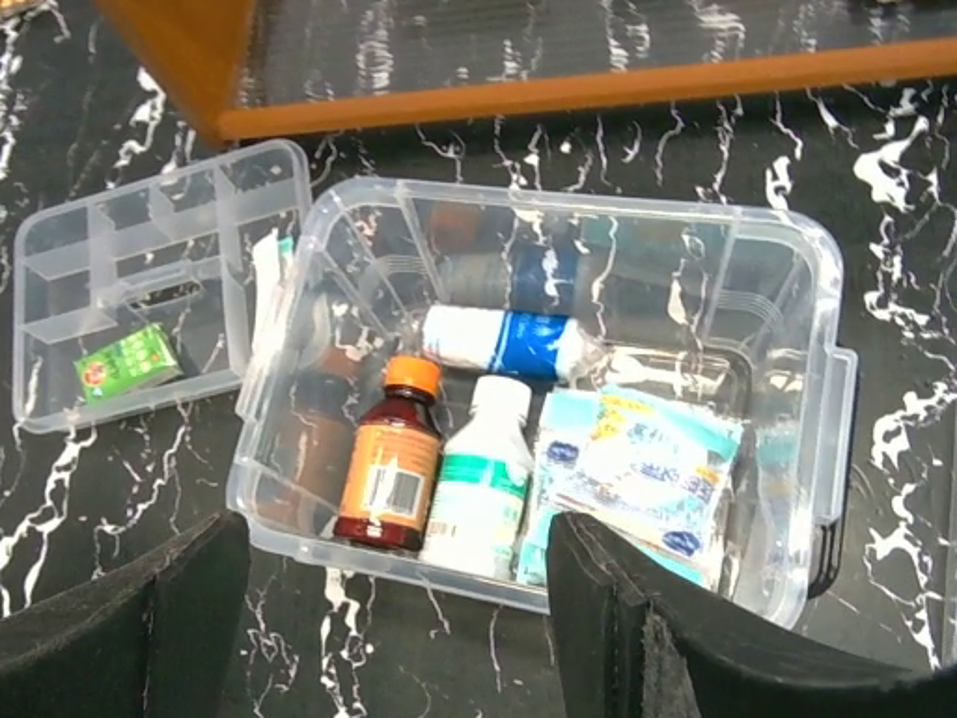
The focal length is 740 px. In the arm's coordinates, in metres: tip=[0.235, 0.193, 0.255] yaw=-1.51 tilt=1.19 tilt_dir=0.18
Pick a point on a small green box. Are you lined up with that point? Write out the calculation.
Small green box: pixel (124, 362)
Where the gripper would land if lowered straight down: (499, 585)
Gap right in the image: about -0.237 m
Gap up in the image: about 0.147 m
Image right, in the arm's axes = (cos(yaw), sin(yaw)) = (cos(-1.51), sin(-1.51)) = (0.061, -0.998)
Image up, in the arm's axes = (-sin(yaw), cos(yaw)) = (0.998, 0.061)
Move = gap right * image right + gap up * image up = -0.237 * (0.061, -0.998) + 0.147 * (0.998, 0.061) = (0.132, 0.245) m
Target = tip + move = (0.235, 0.193) + (0.132, 0.245) = (0.367, 0.438) m
Distance to move = sqrt(0.132^2 + 0.245^2) = 0.278 m
Lined up (within 0.02 m)? 0.278 >= 0.02, so no
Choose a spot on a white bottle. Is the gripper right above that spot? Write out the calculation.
White bottle: pixel (482, 472)
Where the gripper would land if lowered straight down: (499, 585)
Gap right in the image: about -0.017 m
Gap up in the image: about 0.060 m
Image right, in the arm's axes = (cos(yaw), sin(yaw)) = (cos(-1.51), sin(-1.51)) = (0.061, -0.998)
Image up, in the arm's axes = (-sin(yaw), cos(yaw)) = (0.998, 0.061)
Move = gap right * image right + gap up * image up = -0.017 * (0.061, -0.998) + 0.060 * (0.998, 0.061) = (0.059, 0.021) m
Target = tip + move = (0.235, 0.193) + (0.059, 0.021) = (0.294, 0.214) m
Distance to move = sqrt(0.059^2 + 0.021^2) = 0.063 m
Lined up (within 0.02 m)? 0.063 >= 0.02, so no
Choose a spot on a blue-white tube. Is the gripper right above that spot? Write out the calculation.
Blue-white tube: pixel (506, 340)
Where the gripper would land if lowered straight down: (499, 585)
Gap right in the image: about -0.006 m
Gap up in the image: about 0.134 m
Image right, in the arm's axes = (cos(yaw), sin(yaw)) = (cos(-1.51), sin(-1.51)) = (0.061, -0.998)
Image up, in the arm's axes = (-sin(yaw), cos(yaw)) = (0.998, 0.061)
Move = gap right * image right + gap up * image up = -0.006 * (0.061, -0.998) + 0.134 * (0.998, 0.061) = (0.133, 0.014) m
Target = tip + move = (0.235, 0.193) + (0.133, 0.014) = (0.368, 0.207) m
Distance to move = sqrt(0.133^2 + 0.014^2) = 0.134 m
Lined up (within 0.02 m)? 0.134 >= 0.02, so no
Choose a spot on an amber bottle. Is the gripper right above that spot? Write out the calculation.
Amber bottle: pixel (390, 455)
Where the gripper would land if lowered straight down: (499, 585)
Gap right in the image: about -0.063 m
Gap up in the image: about 0.072 m
Image right, in the arm's axes = (cos(yaw), sin(yaw)) = (cos(-1.51), sin(-1.51)) = (0.061, -0.998)
Image up, in the arm's axes = (-sin(yaw), cos(yaw)) = (0.998, 0.061)
Move = gap right * image right + gap up * image up = -0.063 * (0.061, -0.998) + 0.072 * (0.998, 0.061) = (0.068, 0.067) m
Target = tip + move = (0.235, 0.193) + (0.068, 0.067) = (0.303, 0.260) m
Distance to move = sqrt(0.068^2 + 0.067^2) = 0.095 m
Lined up (within 0.02 m)? 0.095 >= 0.02, so no
